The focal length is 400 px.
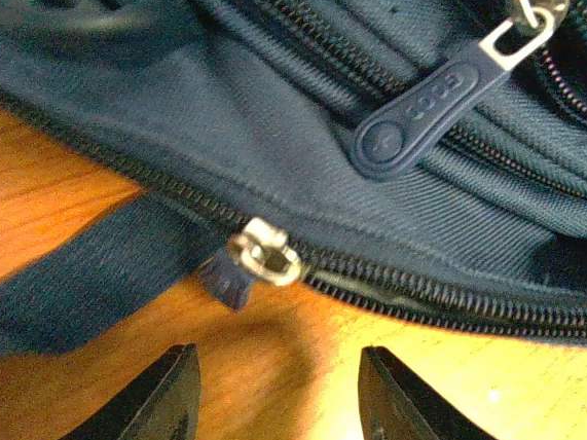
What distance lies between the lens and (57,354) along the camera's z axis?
89mm

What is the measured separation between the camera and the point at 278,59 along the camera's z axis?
8.8cm

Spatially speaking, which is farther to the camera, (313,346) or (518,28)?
(313,346)

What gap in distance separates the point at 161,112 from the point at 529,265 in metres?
0.095

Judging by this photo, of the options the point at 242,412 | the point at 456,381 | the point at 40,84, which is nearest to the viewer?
the point at 40,84

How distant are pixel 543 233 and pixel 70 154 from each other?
12.8 centimetres

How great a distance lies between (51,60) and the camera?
0.220 ft

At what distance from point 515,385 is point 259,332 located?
8.6 centimetres

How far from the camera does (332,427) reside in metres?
0.105

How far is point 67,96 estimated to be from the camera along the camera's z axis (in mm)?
72

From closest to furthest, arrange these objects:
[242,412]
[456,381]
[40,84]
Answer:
1. [40,84]
2. [242,412]
3. [456,381]

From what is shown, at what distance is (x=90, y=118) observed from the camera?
73mm

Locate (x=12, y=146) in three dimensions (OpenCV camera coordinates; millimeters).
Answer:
(-72, -19, 100)

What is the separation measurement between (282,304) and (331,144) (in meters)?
0.047

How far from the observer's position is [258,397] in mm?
101

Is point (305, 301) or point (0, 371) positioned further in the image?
point (305, 301)

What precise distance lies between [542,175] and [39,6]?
10.8 cm

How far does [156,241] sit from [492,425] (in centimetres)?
11.2

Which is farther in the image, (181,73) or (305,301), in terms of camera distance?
(305,301)

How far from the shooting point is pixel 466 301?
0.266 feet

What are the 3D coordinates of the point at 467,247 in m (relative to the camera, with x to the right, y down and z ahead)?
(0.042, 0.007, 0.098)

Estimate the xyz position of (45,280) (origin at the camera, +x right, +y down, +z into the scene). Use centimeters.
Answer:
(-5.9, 1.4, 9.2)

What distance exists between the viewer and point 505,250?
4.04 inches
